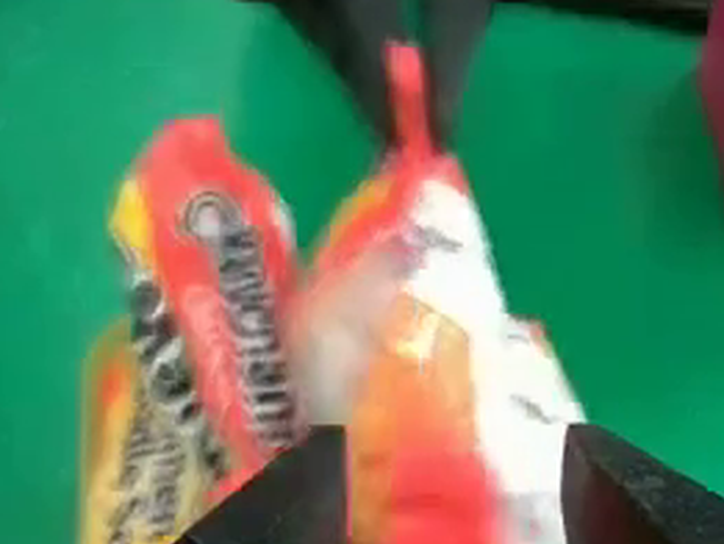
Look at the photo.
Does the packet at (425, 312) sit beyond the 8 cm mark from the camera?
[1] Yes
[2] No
[1]
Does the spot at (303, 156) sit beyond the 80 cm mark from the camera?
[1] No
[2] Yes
[1]
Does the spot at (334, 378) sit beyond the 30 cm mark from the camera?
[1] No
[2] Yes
[1]
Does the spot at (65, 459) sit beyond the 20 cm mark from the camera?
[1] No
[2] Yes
[2]
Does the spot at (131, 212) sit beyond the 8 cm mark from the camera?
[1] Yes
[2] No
[1]
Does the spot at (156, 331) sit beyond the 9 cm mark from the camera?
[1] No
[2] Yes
[2]
